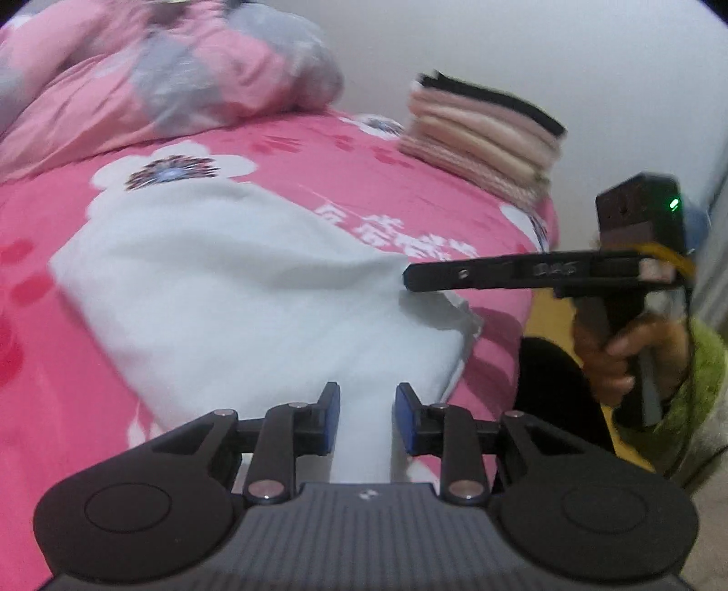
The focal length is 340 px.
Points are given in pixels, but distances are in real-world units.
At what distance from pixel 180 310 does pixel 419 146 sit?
1.862 feet

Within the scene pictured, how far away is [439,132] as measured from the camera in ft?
1.818

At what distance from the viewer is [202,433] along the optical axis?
85 mm

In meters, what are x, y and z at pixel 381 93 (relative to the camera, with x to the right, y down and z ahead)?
(0.074, -1.072, 1.428)

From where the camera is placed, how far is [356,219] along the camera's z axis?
0.337m

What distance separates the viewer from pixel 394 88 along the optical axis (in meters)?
1.388

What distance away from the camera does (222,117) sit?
0.503 m

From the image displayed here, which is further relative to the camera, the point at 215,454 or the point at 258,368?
the point at 258,368

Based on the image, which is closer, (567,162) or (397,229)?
(397,229)

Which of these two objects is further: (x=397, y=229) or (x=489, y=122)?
(x=489, y=122)

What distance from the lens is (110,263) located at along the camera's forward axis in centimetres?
16.4

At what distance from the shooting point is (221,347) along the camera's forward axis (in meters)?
0.160

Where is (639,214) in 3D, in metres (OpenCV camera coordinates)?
(0.175, -0.061, 0.158)

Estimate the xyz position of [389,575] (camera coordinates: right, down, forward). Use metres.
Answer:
(0.003, 0.035, 0.035)

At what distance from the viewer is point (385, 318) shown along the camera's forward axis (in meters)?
0.207

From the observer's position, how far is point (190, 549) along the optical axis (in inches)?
1.40

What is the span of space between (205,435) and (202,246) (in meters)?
0.140

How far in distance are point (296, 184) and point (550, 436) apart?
38.6 centimetres

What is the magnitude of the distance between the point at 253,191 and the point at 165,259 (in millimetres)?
114

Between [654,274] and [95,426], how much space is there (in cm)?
30.3

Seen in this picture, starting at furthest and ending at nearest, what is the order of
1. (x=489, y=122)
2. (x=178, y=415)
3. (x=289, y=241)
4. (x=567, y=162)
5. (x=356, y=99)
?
1. (x=356, y=99)
2. (x=567, y=162)
3. (x=489, y=122)
4. (x=289, y=241)
5. (x=178, y=415)

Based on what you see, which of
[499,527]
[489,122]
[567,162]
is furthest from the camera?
[567,162]

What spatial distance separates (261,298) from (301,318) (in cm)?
2.7
